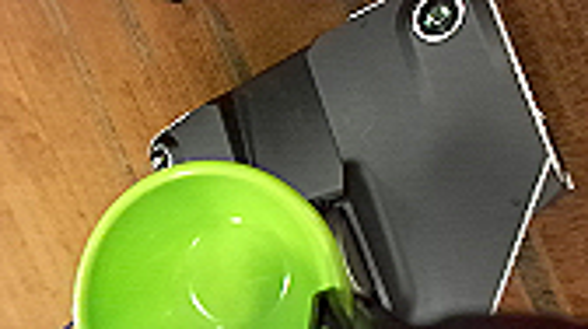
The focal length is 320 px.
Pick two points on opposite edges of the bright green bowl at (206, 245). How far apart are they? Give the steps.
Physical size ≈ 11.1 cm
Endpoints: (85, 245), (337, 245)
Size in the image = 337 - 85 = 252 px
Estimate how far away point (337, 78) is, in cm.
44.2
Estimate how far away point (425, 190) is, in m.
0.40
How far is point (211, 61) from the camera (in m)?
0.87
